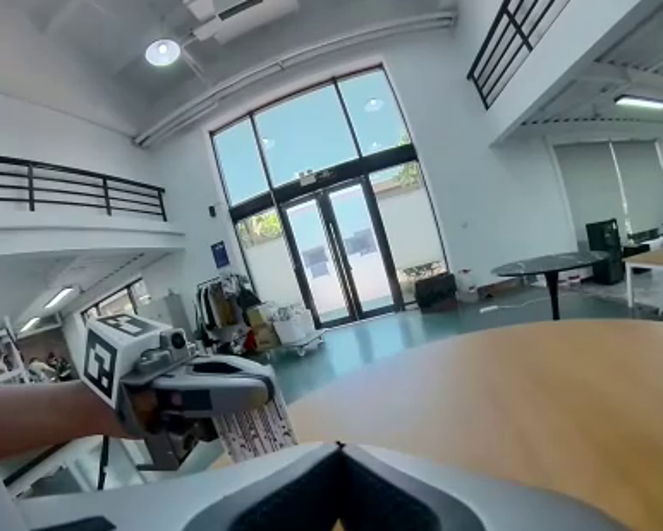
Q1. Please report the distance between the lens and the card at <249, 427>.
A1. 0.20 m

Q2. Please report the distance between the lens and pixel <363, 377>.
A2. 0.54 m

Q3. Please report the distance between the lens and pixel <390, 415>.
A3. 0.37 m

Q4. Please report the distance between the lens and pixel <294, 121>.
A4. 4.41 m

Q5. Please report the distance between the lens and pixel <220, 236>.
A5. 4.46 m

